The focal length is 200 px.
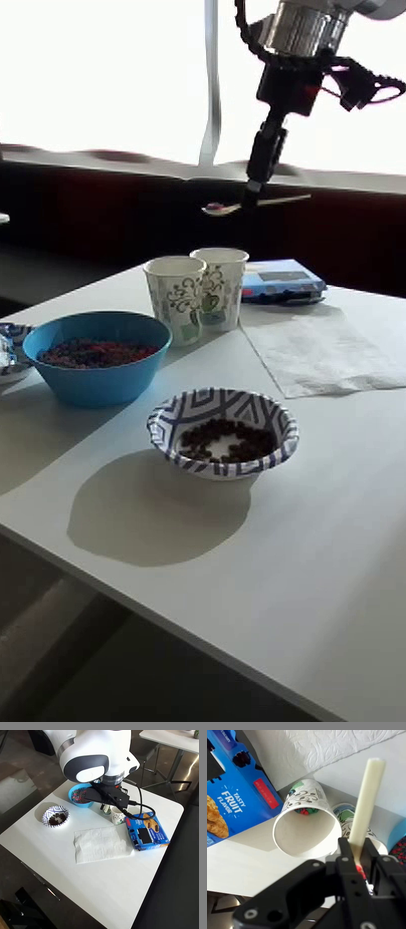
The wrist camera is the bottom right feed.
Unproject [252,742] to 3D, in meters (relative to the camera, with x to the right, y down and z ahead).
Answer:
(-0.077, -0.124, 0.293)

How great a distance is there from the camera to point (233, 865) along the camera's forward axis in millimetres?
451

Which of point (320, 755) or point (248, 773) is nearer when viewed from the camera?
point (248, 773)

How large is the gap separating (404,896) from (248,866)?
0.408m

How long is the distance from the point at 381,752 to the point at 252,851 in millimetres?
306

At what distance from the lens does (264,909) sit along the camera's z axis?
0.284ft

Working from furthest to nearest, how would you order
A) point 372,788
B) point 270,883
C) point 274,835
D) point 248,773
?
point 270,883 > point 248,773 > point 274,835 > point 372,788

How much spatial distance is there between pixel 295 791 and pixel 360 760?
0.118 m

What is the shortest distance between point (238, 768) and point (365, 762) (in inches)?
7.59

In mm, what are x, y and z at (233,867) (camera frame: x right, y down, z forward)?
(-160, 85, 456)

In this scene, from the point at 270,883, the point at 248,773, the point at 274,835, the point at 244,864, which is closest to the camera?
the point at 274,835

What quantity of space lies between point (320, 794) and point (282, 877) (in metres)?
0.195

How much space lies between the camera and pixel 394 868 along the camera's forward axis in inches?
4.51

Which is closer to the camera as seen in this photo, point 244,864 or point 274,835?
point 274,835

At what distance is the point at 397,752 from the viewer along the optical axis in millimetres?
310

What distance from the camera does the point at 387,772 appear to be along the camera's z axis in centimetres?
32.9

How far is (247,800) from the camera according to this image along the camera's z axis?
0.309 m

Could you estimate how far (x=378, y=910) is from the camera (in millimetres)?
86

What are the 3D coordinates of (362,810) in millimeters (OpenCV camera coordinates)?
(39, -14, 140)

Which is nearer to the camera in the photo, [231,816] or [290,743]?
[290,743]

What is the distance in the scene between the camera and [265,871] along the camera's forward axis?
465 mm

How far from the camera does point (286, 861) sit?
17.61 inches

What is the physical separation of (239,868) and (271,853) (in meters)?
0.086
